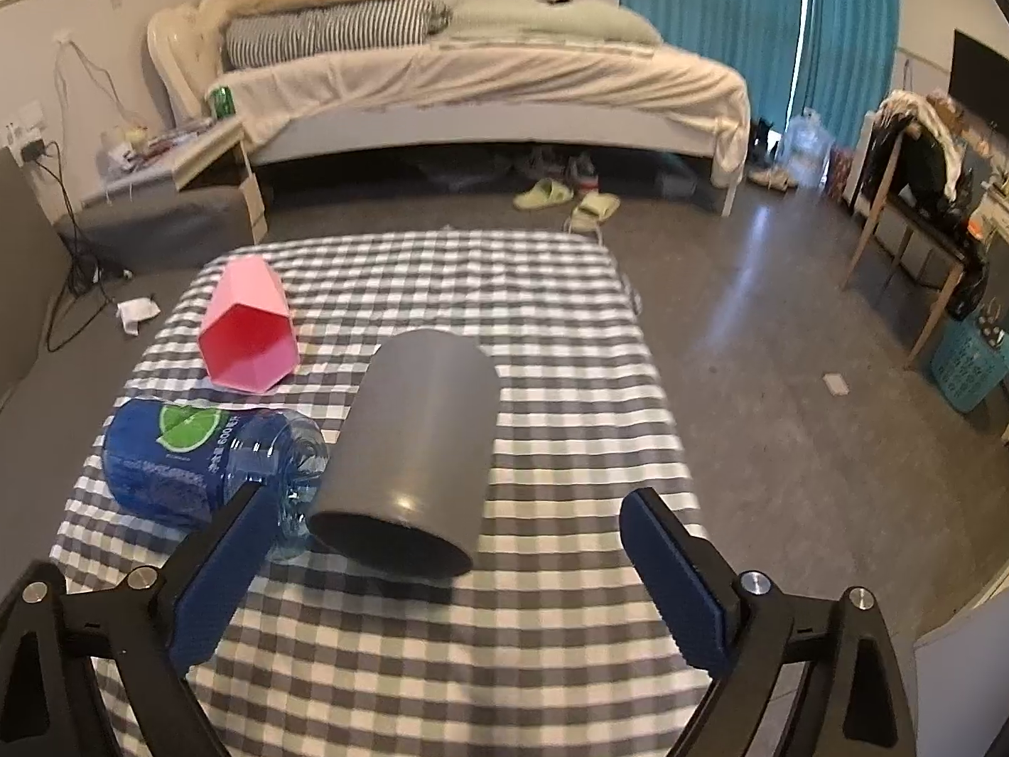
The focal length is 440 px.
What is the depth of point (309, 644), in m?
0.16
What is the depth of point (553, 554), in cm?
19.2
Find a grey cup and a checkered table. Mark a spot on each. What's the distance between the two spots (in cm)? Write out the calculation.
Grey cup: at (414, 448), depth: about 16.2 cm
Checkered table: at (522, 669), depth: about 15.4 cm
Gap in the image plane: about 10.9 cm
Depth gap = 16.2 - 15.4 = 0.8 cm
Total distance = sqrt(gap in the image plane^2 + depth gap^2) = sqrt(10.9^2 + 0.8^2) = 10.9 cm
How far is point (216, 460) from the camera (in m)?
0.16
